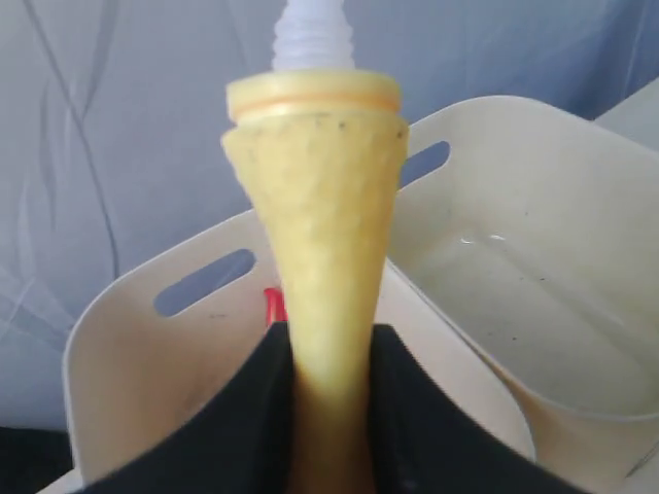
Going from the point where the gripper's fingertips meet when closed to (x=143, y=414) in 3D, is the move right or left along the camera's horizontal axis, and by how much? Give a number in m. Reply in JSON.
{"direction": "left", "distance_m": 0.118}

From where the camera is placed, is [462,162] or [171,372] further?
[462,162]

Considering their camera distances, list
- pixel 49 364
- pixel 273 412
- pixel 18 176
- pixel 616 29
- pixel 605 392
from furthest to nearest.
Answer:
pixel 616 29
pixel 49 364
pixel 18 176
pixel 605 392
pixel 273 412

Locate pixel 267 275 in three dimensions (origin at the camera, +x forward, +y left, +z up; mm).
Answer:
(389, 47, -40)

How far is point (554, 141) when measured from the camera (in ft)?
1.274

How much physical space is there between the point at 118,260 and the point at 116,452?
0.821ft

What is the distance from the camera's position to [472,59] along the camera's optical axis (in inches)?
23.25

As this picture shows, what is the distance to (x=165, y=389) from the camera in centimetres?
36.3

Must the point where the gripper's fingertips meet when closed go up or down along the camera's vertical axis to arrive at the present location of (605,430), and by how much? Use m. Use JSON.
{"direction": "down", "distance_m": 0.056}

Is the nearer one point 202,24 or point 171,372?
point 171,372

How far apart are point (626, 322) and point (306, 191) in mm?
388

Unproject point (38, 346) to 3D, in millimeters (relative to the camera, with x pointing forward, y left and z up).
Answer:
(507, 287, -121)

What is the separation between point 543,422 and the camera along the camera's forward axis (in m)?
0.237

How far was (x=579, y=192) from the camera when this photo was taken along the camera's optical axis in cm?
38.4

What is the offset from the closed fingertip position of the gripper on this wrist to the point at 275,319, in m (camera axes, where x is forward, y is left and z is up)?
(0.258, 0.041, -0.039)

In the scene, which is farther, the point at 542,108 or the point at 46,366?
the point at 46,366

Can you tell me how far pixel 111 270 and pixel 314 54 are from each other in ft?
1.485

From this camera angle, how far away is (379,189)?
9.5 cm

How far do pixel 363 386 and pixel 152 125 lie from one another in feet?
1.288

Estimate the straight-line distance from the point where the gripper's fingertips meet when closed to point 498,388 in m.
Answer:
0.138

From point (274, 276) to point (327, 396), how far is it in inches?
11.92

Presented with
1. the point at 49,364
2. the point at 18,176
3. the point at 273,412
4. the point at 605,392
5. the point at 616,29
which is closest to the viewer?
the point at 273,412

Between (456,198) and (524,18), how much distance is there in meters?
0.280

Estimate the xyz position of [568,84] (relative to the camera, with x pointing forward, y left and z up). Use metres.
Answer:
(0.715, -0.336, 0.194)

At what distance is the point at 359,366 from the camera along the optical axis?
0.094m

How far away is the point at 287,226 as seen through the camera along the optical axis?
95mm

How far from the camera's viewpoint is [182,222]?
499 mm
